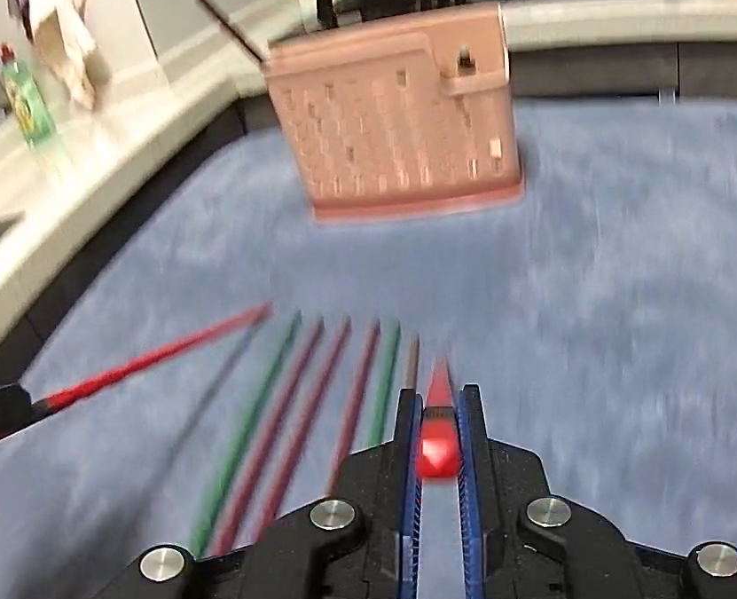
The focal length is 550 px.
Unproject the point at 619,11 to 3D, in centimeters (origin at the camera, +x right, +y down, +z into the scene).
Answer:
(31.8, -37.7, 59.0)

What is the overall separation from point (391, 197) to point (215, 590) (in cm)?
39.7

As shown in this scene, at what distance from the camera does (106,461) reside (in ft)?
1.081

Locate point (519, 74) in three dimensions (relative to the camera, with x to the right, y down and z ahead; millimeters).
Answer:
(205, -313, 701)

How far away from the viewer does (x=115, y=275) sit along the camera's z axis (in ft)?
1.695

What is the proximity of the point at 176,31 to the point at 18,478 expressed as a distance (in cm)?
82.0

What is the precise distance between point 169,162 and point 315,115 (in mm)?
383

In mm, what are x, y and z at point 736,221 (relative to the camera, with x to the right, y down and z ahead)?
(265, -55, 331)

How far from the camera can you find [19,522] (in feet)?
1.002

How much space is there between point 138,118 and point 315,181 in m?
0.475

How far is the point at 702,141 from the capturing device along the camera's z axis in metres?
0.418

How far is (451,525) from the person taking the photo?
242mm

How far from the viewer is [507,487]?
0.082m

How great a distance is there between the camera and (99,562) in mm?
269

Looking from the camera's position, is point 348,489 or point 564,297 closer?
point 348,489

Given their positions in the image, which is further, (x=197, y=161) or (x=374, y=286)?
(x=197, y=161)

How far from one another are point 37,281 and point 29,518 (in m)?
0.284

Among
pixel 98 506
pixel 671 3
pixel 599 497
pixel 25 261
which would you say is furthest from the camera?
pixel 671 3

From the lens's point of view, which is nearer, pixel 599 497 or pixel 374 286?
pixel 599 497

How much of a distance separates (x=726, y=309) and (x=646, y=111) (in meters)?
0.297

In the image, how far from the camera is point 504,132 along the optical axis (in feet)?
1.287

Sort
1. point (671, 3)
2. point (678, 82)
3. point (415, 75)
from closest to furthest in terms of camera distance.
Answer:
point (415, 75)
point (671, 3)
point (678, 82)

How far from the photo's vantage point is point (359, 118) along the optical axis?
39.8 centimetres
